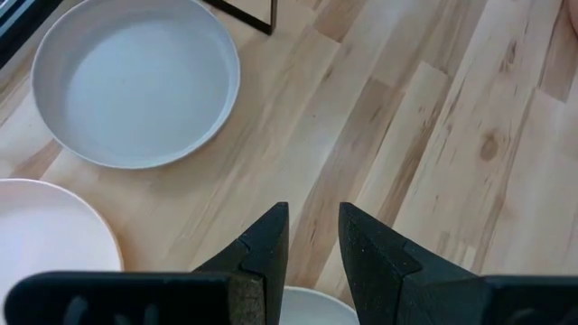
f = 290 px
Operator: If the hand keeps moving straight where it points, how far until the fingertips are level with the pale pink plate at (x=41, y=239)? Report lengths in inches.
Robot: 4.6
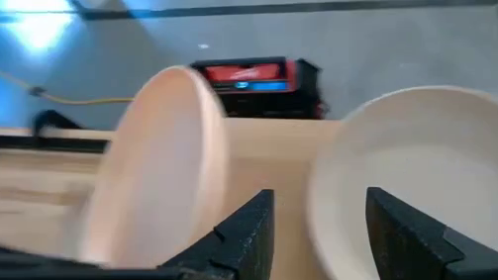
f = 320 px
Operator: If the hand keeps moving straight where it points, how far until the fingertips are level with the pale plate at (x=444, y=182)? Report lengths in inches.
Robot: 6.5
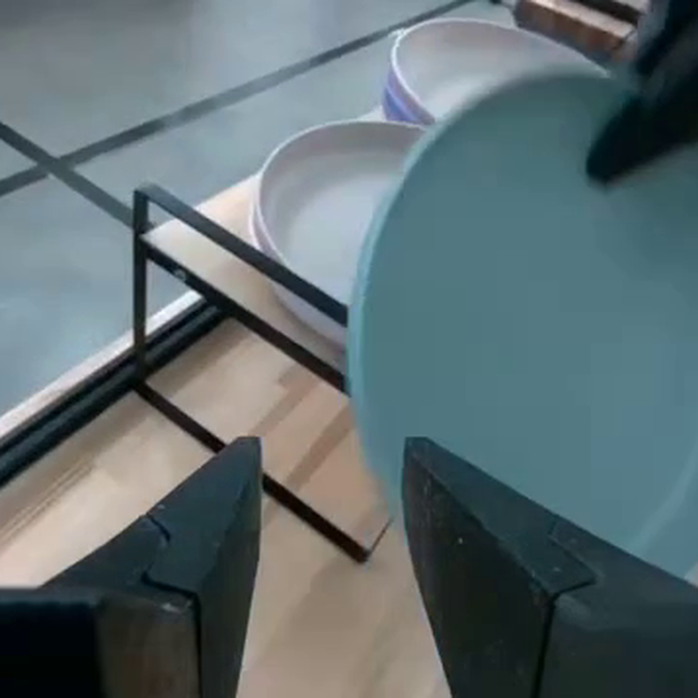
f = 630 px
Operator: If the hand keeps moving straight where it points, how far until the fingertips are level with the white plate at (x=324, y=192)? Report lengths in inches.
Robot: 12.4
